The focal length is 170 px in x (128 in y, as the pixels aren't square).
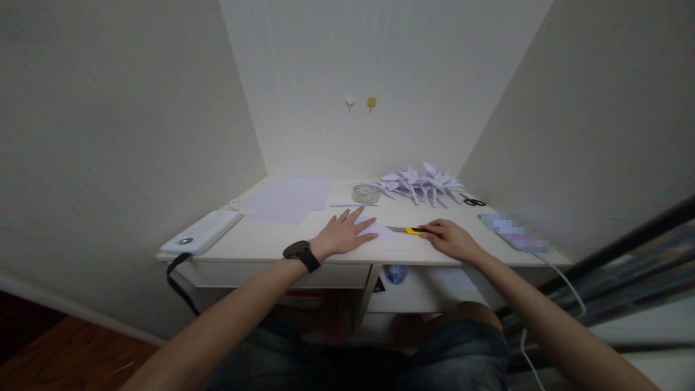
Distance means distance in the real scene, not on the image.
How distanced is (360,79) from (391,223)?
1.897 ft

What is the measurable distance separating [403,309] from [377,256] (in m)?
0.356

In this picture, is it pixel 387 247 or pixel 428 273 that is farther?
pixel 428 273

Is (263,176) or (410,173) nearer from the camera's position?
(410,173)

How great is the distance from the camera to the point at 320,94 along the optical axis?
1.833ft

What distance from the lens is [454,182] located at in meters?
0.628

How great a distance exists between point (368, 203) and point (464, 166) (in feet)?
1.521

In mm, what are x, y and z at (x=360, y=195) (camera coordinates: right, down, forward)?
(42, 0, 533)

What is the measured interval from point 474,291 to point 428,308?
171 millimetres

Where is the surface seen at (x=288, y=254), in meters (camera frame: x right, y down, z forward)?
(-0.094, 0.126, 0.282)

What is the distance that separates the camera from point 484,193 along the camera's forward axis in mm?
608

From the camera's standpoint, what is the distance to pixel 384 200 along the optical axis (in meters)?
0.559

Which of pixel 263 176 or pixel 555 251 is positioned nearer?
pixel 555 251

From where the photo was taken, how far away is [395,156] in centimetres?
67.4

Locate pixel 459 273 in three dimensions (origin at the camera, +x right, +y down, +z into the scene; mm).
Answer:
(399, 369, 602)

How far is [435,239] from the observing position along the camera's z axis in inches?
14.47

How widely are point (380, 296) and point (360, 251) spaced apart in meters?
0.343

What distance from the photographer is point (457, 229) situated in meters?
0.356

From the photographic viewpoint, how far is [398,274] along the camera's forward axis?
581 mm

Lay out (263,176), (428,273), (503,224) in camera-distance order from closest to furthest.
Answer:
(503,224) → (428,273) → (263,176)

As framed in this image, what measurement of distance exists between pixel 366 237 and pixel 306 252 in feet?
0.469

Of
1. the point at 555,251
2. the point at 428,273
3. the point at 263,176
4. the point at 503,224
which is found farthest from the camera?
the point at 263,176

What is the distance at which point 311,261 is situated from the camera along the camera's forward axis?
11.19 inches
